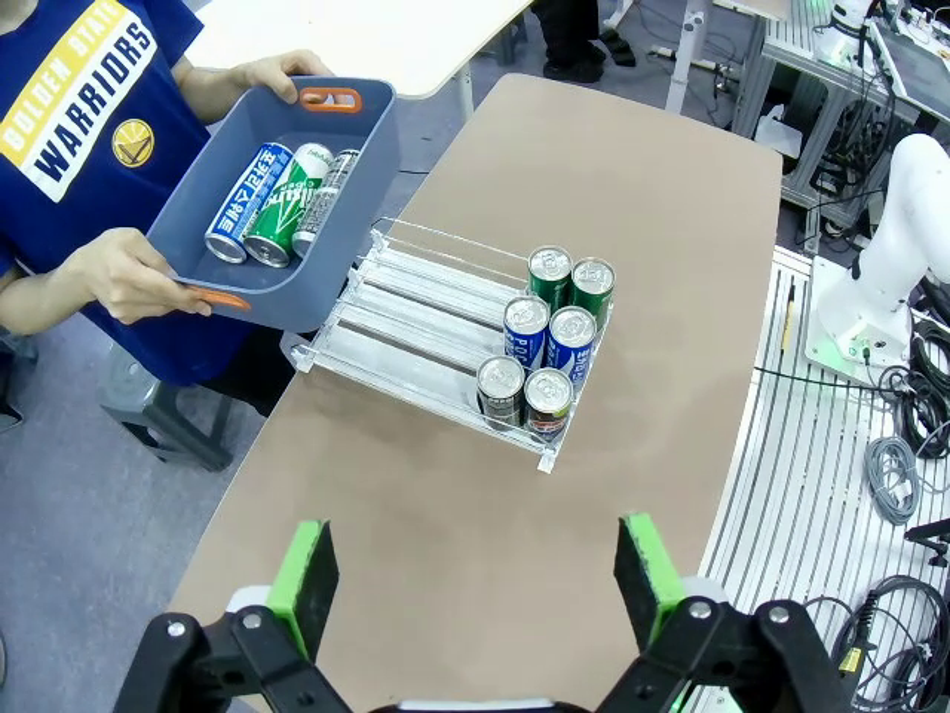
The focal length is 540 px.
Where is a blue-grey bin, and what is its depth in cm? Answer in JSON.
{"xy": [291, 297], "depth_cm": 47.4}
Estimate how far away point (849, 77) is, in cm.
123.4
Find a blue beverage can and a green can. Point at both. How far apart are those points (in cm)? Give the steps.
Blue beverage can: at (526, 312), depth ≈ 58.5 cm
Green can: at (269, 244), depth ≈ 52.3 cm
Difference in the image plane ≈ 28.0 cm
Depth difference = 58.5 - 52.3 = 6.2 cm
Straight-line distance = √(difference in the image plane² + depth difference²) = √(28.0² + 6.2²) = 28.7 cm
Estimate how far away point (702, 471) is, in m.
0.631
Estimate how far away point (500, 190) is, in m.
0.854
